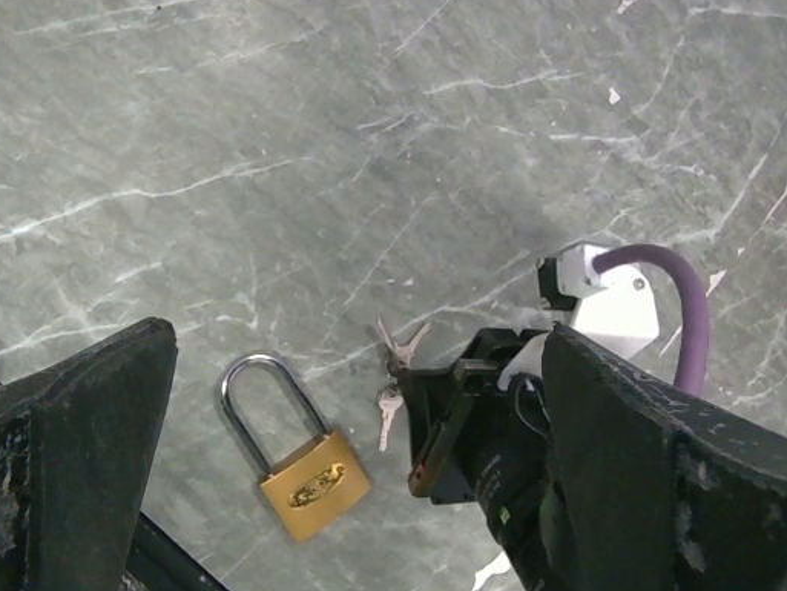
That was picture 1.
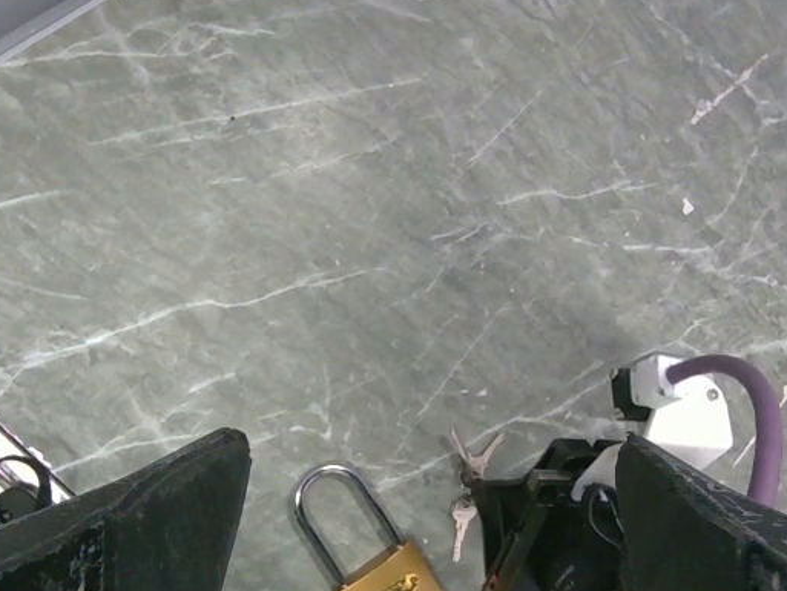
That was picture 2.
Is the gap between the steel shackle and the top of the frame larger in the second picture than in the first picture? yes
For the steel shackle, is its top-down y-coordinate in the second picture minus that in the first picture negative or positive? positive
